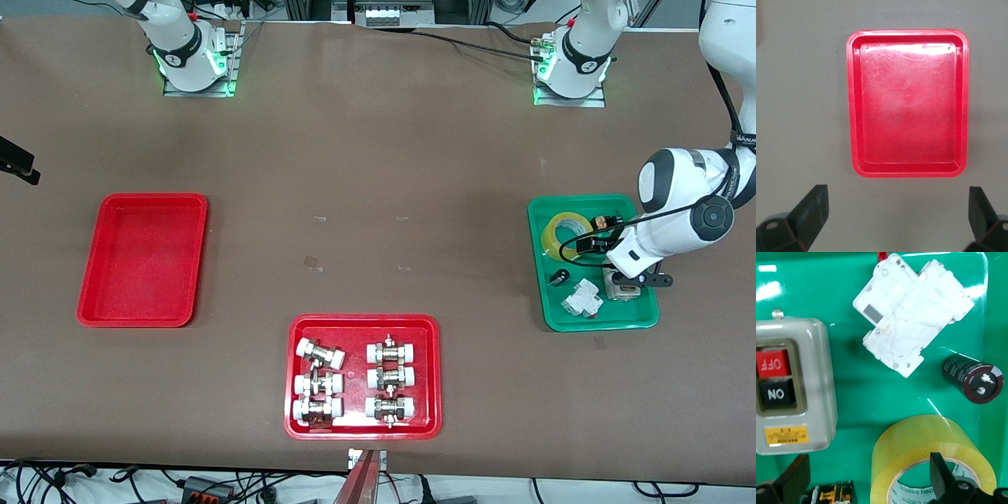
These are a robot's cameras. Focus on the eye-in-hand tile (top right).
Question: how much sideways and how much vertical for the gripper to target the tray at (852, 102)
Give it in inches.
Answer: Left: 5.0 inches, up: 0.8 inches

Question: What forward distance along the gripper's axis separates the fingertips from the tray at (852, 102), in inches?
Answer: Around 14.6 inches

